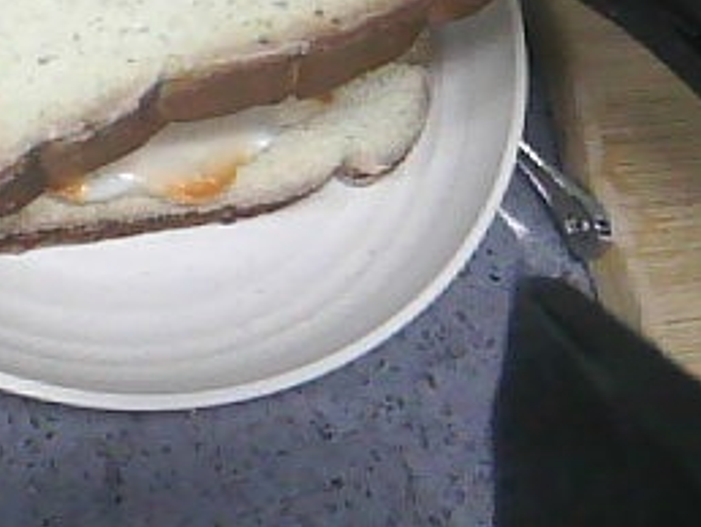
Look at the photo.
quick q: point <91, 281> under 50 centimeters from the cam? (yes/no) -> Yes.
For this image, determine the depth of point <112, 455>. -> I'd say 28.3 centimeters.
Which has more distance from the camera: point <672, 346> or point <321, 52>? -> I'd go with point <672, 346>.
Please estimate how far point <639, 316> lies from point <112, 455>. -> 12.7 centimeters
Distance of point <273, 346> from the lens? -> 29.0 centimeters from the camera.
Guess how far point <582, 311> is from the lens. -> Close to 10.9 centimeters.
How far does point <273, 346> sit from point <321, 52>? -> approx 6.4 centimeters
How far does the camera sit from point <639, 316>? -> It's about 32.7 centimeters away.
